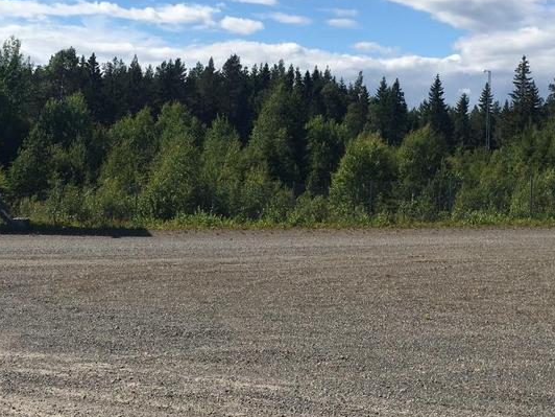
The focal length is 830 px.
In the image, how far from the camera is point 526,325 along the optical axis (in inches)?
363

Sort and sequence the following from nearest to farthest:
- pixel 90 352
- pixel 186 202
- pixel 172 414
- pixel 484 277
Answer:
pixel 172 414
pixel 90 352
pixel 484 277
pixel 186 202

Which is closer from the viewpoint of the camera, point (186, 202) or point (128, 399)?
point (128, 399)

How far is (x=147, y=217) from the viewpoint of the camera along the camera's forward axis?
24500 millimetres

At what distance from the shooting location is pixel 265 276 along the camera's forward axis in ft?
43.9

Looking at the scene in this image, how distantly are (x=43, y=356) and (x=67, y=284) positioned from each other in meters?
4.79

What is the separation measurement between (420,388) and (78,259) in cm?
1010

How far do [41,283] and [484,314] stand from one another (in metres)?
6.52

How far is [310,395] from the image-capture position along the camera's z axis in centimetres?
640

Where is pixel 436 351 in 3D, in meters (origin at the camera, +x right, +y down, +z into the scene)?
(1.53, 1.37, 7.92)

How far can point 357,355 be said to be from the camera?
7770 mm

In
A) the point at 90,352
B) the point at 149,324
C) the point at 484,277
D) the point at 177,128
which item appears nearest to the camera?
the point at 90,352

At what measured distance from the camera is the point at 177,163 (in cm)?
2571

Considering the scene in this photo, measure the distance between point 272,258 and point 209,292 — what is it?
4.17m

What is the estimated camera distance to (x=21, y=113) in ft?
250

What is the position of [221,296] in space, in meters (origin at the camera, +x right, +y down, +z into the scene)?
(-0.75, 1.19, 11.40)

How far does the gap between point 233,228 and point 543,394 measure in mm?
16978

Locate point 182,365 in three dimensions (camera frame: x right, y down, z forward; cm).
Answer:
(-84, 138, 743)

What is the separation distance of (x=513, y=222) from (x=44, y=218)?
44.9 feet

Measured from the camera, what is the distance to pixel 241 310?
1024 cm

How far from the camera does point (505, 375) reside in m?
6.96

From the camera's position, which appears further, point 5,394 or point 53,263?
point 53,263

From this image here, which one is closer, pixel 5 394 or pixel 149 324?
pixel 5 394
